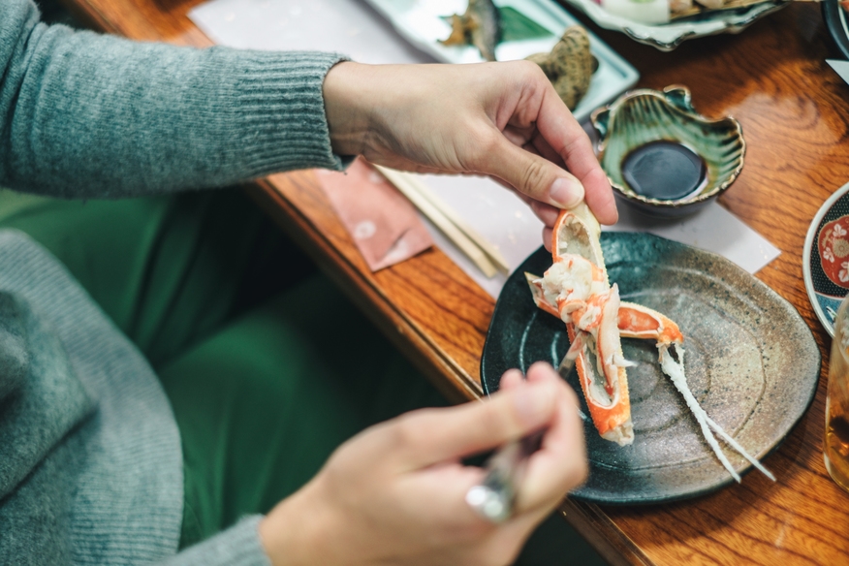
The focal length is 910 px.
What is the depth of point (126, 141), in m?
0.584
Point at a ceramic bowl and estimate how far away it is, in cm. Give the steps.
Pixel: (672, 128)
Opposite edges: (592, 118), (739, 169)
Apparent size = √((739 − 592)² + (169 − 118)²) = 156 px
Actual size ≈ 10.7 cm
Depth = focal length × actual size / apparent size = 910 × 10.7 / 156 = 62.4 cm
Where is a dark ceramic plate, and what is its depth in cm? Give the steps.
Pixel: (719, 366)
Opposite edges: (489, 326), (812, 398)
Apparent size = √((812 − 489)² + (398 − 326)²) = 331 px
Actual size ≈ 19.3 cm
Depth = focal length × actual size / apparent size = 910 × 19.3 / 331 = 53.1 cm
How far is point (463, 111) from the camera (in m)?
0.559
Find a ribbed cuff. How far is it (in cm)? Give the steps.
Pixel: (284, 111)
Opposite edges: (282, 53), (287, 170)
Apparent size = √((287 − 282)² + (170 − 53)²) = 117 px
Actual size ≈ 7.5 cm
Depth = focal length × actual size / apparent size = 910 × 7.5 / 117 = 58.3 cm
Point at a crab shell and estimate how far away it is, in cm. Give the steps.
Pixel: (595, 319)
Opposite edges: (564, 210), (630, 443)
Apparent size = √((630 − 564)² + (443 − 210)²) = 242 px
Actual size ≈ 14.4 cm
Depth = focal length × actual size / apparent size = 910 × 14.4 / 242 = 54.1 cm
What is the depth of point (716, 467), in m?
0.498
